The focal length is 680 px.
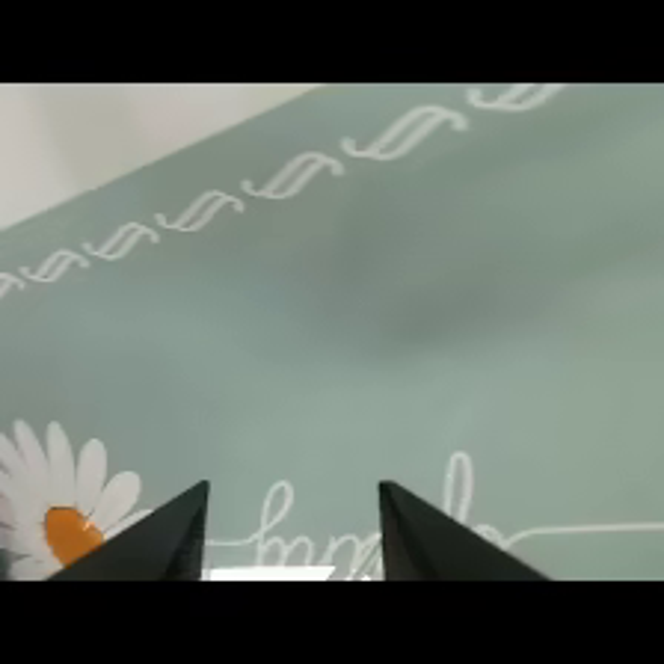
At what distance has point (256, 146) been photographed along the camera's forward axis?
0.20m

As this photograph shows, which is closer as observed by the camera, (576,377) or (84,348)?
(576,377)

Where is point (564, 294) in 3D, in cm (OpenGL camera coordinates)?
(7.1, 1.9, -17.6)

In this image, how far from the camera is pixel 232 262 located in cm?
22.0

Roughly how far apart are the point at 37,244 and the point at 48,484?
4.35 inches

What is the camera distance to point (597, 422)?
7.19 inches

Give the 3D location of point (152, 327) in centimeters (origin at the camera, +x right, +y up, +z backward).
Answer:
(-4.9, 1.5, -24.5)

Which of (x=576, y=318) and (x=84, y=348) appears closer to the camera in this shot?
(x=576, y=318)

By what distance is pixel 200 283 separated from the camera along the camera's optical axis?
9.03 inches

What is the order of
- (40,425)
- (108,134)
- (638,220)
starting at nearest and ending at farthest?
(638,220) → (108,134) → (40,425)

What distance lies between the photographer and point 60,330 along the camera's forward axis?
0.880ft

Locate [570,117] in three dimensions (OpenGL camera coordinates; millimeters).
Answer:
(67, 60, -162)

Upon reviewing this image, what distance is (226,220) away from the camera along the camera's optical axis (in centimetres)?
21.6

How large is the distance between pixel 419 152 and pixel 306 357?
7.2 cm

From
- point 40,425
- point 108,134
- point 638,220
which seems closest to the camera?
point 638,220

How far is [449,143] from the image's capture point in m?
0.18

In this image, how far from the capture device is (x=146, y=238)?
233 mm

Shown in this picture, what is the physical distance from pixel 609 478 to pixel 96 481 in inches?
7.84

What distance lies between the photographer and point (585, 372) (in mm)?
180

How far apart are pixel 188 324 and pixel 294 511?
0.08 metres

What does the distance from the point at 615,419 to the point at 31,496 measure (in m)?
0.25

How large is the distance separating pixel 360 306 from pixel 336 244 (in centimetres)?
2.0
